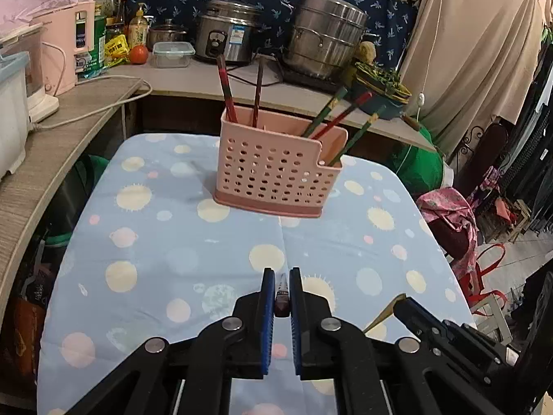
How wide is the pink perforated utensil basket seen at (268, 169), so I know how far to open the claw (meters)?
0.177m.

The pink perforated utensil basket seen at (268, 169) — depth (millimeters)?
355mm.

